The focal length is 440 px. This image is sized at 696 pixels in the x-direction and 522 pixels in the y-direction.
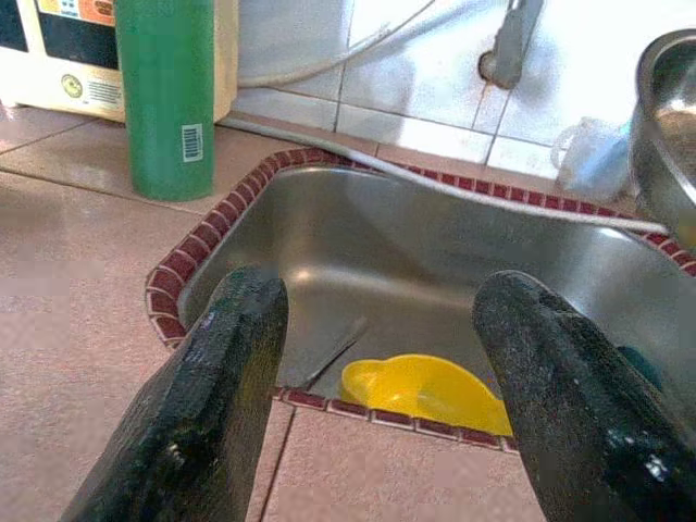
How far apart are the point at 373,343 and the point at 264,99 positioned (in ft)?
1.025

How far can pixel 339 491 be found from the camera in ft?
0.529

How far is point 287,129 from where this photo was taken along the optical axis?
509mm

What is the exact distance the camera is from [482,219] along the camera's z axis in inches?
18.75

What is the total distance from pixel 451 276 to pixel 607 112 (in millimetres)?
254

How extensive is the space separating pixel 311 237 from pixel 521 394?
411mm

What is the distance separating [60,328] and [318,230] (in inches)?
12.02

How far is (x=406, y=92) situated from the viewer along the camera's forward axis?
0.505 meters

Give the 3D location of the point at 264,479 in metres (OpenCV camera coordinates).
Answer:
(-0.032, 0.080, 0.160)

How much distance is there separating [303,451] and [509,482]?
84mm

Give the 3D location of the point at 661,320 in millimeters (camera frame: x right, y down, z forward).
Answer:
(288, 56, 405)

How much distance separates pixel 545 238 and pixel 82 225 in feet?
1.417

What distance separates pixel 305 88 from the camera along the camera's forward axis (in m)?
0.513

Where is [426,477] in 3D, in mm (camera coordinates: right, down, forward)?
(29, 85, 171)

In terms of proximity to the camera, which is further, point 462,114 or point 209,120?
point 462,114

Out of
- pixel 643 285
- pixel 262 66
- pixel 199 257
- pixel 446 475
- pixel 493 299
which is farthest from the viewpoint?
pixel 262 66

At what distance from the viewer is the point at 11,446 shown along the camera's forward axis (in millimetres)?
154

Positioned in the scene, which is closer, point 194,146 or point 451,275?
point 194,146

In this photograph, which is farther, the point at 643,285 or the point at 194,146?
the point at 643,285

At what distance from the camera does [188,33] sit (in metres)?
0.270

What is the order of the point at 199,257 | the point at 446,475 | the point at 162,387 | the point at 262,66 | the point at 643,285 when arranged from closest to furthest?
the point at 162,387 → the point at 446,475 → the point at 199,257 → the point at 643,285 → the point at 262,66

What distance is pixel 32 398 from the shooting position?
0.170 metres

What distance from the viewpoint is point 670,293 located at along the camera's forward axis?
0.404 m
